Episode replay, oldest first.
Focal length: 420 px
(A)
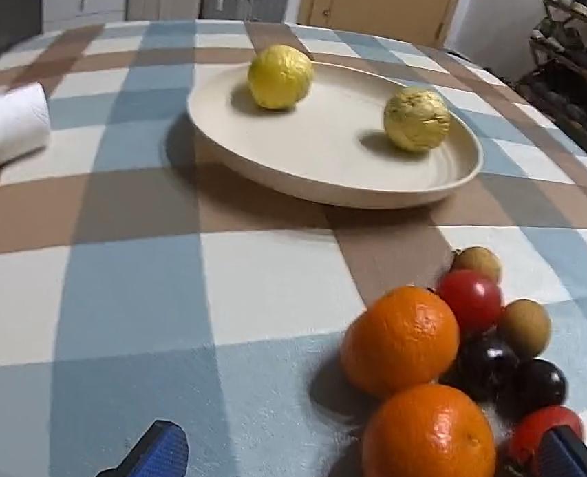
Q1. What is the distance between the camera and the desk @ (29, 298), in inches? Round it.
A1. 8 inches

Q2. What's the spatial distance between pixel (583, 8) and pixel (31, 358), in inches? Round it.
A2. 87 inches

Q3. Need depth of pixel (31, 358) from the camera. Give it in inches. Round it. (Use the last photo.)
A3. 7 inches

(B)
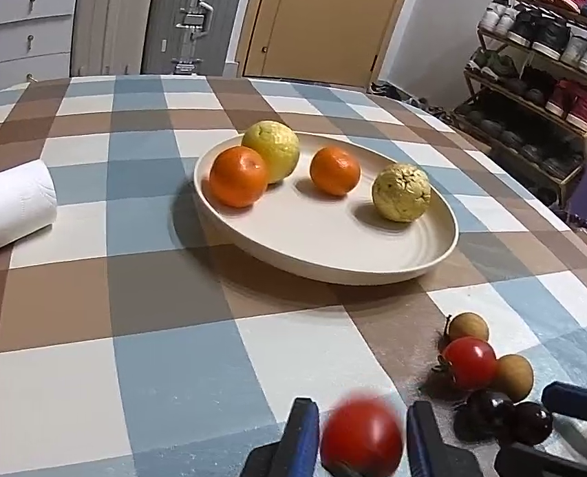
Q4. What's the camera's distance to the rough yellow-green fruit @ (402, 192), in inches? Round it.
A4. 15 inches

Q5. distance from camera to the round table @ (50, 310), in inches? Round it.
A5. 10 inches

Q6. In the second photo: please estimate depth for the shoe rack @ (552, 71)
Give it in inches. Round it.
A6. 68 inches

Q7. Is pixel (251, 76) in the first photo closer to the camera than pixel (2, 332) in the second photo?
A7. no

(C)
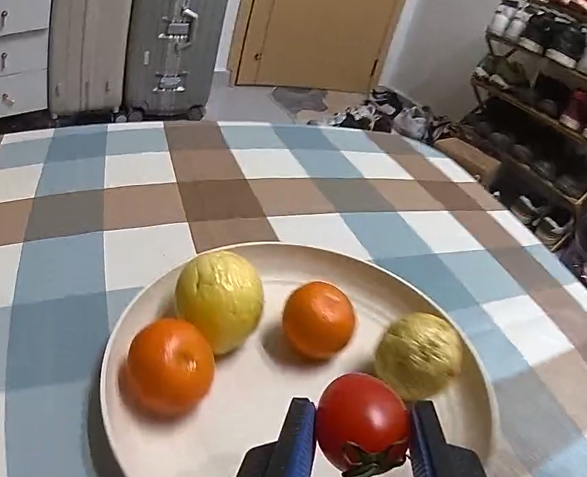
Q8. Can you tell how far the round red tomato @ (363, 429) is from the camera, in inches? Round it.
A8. 4 inches

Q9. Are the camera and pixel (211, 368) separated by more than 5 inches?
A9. yes

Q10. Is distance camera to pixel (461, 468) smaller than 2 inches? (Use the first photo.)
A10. no

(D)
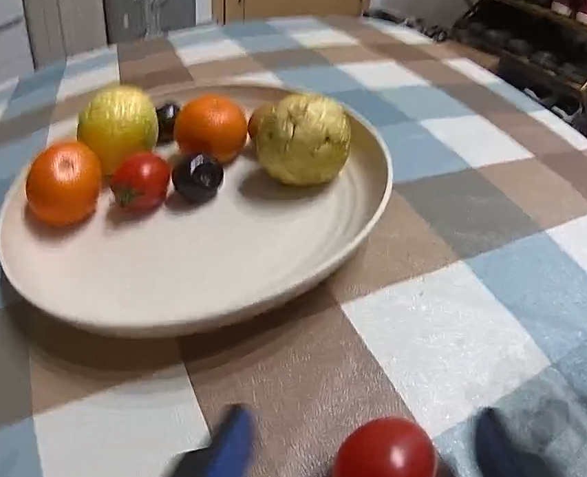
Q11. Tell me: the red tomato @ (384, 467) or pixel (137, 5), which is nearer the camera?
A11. the red tomato @ (384, 467)

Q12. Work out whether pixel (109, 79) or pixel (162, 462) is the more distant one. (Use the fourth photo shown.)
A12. pixel (109, 79)

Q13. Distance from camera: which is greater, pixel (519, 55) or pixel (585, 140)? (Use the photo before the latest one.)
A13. pixel (519, 55)

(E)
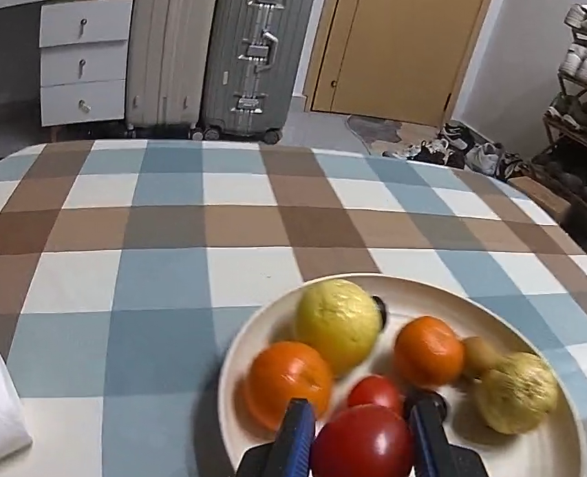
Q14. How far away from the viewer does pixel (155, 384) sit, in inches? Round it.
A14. 10 inches

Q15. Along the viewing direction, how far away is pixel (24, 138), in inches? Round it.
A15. 72 inches

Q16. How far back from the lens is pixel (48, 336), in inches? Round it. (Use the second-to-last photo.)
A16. 7 inches

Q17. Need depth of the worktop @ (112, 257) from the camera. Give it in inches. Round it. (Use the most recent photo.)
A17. 14 inches

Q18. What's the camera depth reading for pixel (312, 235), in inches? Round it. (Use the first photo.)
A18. 10 inches

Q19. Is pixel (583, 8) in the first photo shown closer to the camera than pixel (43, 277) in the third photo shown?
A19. no

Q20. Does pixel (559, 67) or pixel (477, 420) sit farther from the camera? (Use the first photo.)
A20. pixel (559, 67)

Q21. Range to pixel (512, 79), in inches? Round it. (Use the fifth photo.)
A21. 95 inches

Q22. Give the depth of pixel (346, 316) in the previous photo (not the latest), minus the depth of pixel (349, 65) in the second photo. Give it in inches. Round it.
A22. -107 inches

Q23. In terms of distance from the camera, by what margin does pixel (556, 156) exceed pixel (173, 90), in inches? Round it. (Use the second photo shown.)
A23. 44 inches

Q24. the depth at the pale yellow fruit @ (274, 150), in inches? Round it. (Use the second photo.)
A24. 15 inches

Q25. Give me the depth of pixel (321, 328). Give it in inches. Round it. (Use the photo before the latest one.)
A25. 8 inches

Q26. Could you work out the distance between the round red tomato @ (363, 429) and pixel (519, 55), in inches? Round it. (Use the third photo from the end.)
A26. 89 inches

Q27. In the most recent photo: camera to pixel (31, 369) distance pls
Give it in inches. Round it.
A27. 9 inches

